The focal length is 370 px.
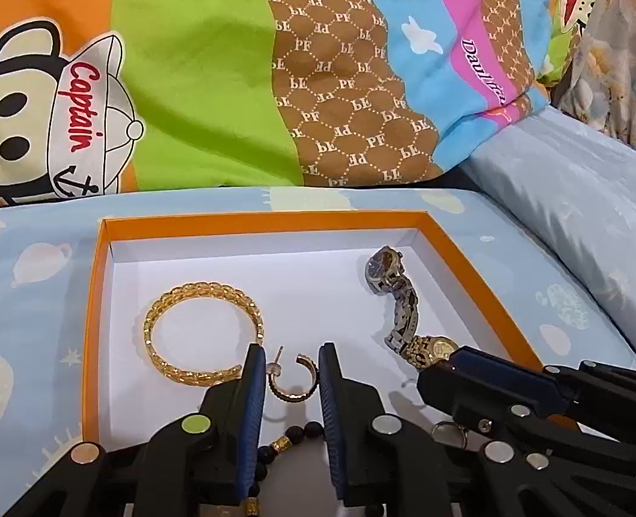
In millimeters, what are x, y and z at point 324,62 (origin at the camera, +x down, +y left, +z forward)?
(-194, -10, 331)

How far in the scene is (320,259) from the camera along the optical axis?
9.04 inches

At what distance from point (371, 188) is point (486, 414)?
249 mm

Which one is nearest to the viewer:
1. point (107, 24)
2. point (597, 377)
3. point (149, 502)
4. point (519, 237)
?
point (149, 502)

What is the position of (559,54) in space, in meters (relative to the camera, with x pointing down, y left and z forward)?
(-0.500, -0.613, 0.671)

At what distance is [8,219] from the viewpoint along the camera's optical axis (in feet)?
0.594

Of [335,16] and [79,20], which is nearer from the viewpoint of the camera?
[79,20]

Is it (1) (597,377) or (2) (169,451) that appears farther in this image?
(1) (597,377)

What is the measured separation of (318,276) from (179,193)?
4.48 inches

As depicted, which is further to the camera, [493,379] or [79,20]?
[79,20]

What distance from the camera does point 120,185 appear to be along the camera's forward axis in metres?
0.255

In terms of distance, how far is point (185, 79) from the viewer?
273 millimetres

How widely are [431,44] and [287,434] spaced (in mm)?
461

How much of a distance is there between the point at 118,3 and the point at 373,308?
1.033 feet

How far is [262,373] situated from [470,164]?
352 millimetres

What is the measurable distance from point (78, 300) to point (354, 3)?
38.7cm

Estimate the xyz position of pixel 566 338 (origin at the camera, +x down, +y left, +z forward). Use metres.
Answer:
(0.060, -0.188, 0.229)

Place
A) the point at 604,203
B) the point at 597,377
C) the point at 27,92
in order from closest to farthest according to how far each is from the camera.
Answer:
1. the point at 597,377
2. the point at 27,92
3. the point at 604,203

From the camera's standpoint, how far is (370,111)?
337 millimetres

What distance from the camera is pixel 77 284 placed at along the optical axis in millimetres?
167

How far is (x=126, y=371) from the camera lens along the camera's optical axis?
0.144 m

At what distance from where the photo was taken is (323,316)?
0.652 ft

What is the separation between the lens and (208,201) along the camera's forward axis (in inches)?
9.59
